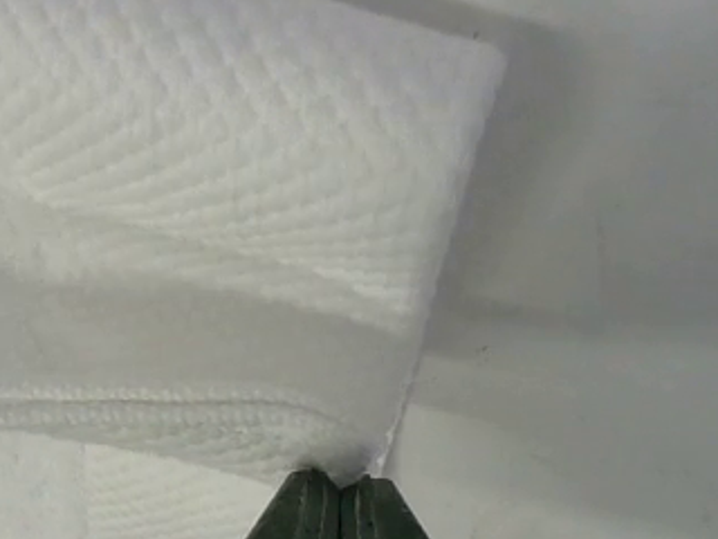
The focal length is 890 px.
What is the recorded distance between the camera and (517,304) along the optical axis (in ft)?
0.55

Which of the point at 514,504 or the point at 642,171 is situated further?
the point at 514,504

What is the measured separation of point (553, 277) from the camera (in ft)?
0.53

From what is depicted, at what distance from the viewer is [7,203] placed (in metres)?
0.17

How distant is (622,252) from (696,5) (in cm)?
4.3

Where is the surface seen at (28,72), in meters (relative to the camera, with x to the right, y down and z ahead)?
(-0.055, -0.032, 0.150)

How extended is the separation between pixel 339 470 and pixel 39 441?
9.7 cm

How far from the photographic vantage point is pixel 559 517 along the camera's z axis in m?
0.20

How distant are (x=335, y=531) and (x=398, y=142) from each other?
6.6 cm

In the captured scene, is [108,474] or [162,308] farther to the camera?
[108,474]

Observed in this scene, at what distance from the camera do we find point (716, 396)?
0.559 feet

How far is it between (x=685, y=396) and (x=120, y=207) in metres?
0.11

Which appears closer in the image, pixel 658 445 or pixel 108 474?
pixel 658 445

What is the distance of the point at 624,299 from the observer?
162mm

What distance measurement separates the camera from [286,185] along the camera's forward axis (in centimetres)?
15.3

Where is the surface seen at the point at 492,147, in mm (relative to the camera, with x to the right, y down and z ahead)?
(22, -20, 151)

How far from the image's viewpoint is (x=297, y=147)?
14.9 centimetres

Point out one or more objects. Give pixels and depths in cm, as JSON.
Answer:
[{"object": "towel", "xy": [191, 126], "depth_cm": 15.0}]
